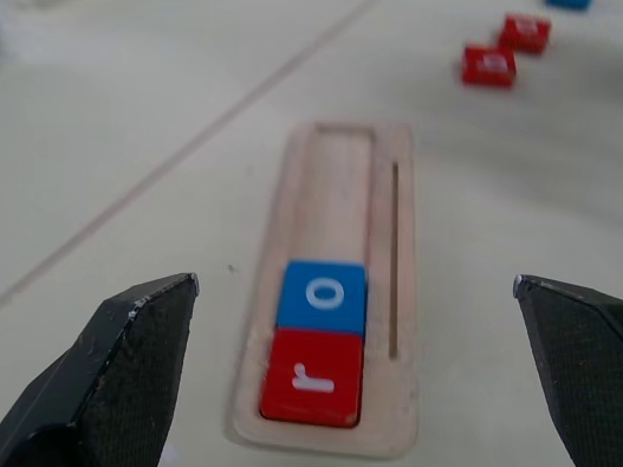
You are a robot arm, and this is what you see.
1. will need to grip the blue tile at (323, 297), how wide is it
Measure in inches. Just the number.
1.2
2. please estimate depth for the blue tile at (323, 297)
Measure in inches. Just the number.
6.5
3. Any idea how wide the wooden tray at (344, 207) is? Measure in inches. Just the number.
2.3
4. How far into the scene is the wooden tray at (344, 207), counting from the camera? Measure in inches. Just the number.
8.0
